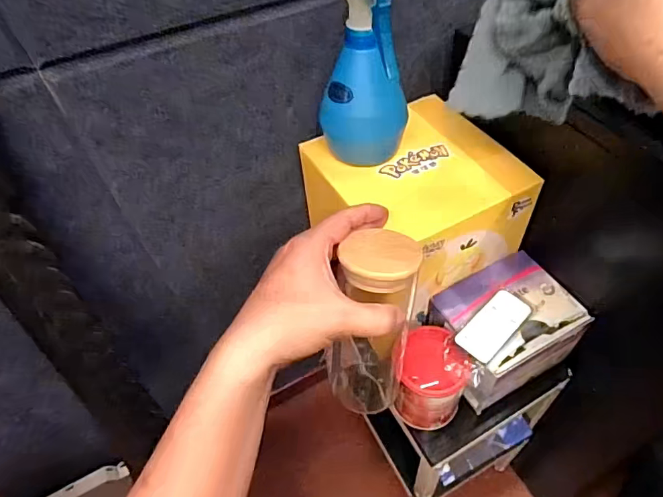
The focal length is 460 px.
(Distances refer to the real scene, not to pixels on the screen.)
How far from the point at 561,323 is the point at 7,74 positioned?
0.528 metres

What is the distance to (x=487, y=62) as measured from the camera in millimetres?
362

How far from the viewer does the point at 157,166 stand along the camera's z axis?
450 millimetres

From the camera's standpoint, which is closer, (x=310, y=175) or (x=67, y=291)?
(x=67, y=291)

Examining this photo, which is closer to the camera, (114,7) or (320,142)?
(114,7)

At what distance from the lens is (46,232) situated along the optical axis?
0.413 m

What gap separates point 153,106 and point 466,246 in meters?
0.317

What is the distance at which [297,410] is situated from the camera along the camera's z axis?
31.11 inches

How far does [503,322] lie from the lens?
45.6cm

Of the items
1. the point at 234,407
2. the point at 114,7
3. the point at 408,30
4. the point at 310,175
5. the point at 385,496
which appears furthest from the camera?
the point at 385,496

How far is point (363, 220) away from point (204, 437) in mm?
198

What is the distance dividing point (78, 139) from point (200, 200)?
133mm

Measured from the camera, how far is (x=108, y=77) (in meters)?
0.378

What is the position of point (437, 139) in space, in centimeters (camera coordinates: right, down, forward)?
(11.4, -11.7, 49.0)

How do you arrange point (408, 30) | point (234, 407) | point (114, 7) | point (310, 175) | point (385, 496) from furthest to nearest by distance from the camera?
point (385, 496) > point (310, 175) > point (408, 30) > point (114, 7) > point (234, 407)

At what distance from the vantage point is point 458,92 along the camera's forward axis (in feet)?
1.249

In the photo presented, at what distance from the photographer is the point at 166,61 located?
389 mm

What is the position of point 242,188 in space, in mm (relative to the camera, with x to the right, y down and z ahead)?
(-99, -67, 523)

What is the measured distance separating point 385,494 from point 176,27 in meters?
0.744

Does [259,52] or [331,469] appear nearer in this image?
[259,52]

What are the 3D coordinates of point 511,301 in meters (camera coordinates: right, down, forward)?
(0.187, 0.054, 0.468)

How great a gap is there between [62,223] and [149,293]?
134 mm

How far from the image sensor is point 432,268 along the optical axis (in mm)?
445
